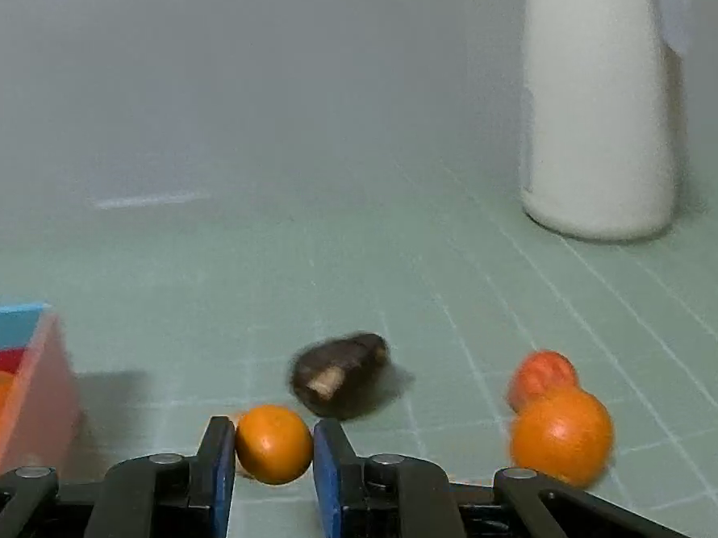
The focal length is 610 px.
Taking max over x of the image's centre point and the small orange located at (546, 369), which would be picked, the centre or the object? the object
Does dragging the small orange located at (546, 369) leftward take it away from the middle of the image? no
